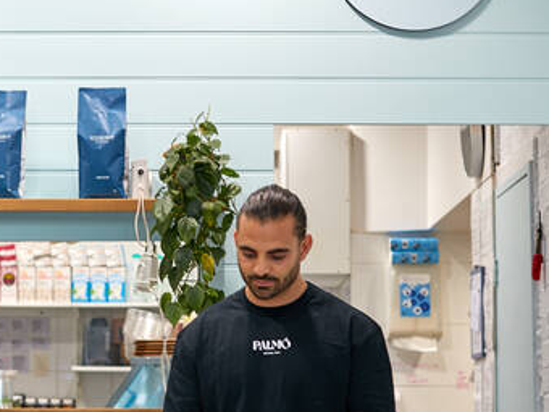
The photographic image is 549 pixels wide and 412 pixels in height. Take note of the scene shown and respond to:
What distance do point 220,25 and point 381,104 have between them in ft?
1.94

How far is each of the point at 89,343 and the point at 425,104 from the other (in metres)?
1.34

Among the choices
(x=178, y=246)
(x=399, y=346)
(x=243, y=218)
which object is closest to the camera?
(x=243, y=218)

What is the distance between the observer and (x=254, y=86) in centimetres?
461

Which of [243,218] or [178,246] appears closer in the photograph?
[243,218]

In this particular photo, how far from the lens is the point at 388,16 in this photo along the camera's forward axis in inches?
183

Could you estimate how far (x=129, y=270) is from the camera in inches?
173

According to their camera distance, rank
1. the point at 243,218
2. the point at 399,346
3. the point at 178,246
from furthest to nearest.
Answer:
the point at 399,346 → the point at 178,246 → the point at 243,218

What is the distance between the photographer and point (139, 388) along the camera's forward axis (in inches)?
171

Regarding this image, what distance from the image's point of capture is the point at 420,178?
765 centimetres

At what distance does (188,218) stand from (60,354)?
2.09ft

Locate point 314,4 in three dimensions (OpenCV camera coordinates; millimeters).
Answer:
(129, -664, 4657)

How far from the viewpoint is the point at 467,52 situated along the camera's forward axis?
4664mm

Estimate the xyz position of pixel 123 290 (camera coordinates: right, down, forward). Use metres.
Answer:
(-0.48, 0.26, 4.39)

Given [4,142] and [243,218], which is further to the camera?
[4,142]

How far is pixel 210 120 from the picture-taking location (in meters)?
4.60

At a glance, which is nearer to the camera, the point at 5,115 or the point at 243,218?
the point at 243,218

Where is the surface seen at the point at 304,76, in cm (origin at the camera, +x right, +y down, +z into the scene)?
(10, -42, 462)

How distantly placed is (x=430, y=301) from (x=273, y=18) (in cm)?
326

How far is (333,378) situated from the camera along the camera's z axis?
341cm

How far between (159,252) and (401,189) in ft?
11.2

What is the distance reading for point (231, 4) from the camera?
183 inches

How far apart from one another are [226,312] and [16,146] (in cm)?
113
